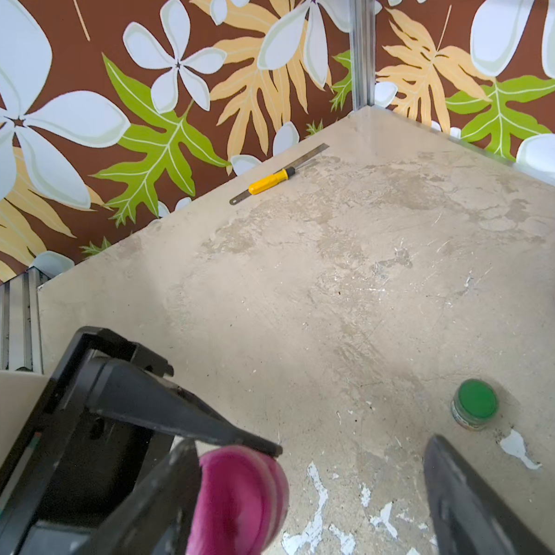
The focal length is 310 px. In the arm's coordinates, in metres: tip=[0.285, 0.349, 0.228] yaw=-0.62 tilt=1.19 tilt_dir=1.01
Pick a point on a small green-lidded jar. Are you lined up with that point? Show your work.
Small green-lidded jar: at (473, 405)
Spot straight below the gripper: (351, 529)
Offset right in the picture ≈ 0.111 m
Offset up in the picture ≈ 0.075 m
Picture right, in the arm's axes = (cos(yaw), sin(yaw)) = (cos(-0.62), sin(-0.62)) = (0.814, -0.581)
Picture up, in the arm's axes = (-sin(yaw), cos(yaw)) = (0.581, 0.814)
Move = offset right × picture right + offset up × picture up = 0.111 × (0.814, -0.581) + 0.075 × (0.581, 0.814) = (0.134, -0.003) m
Target = tip + move = (0.285, 0.349) + (0.134, -0.003) = (0.419, 0.346) m
Distance to move = √(0.134² + (-0.003)²) = 0.134 m
Lined up (within 0.02 m)? 0.134 ≥ 0.02, so no
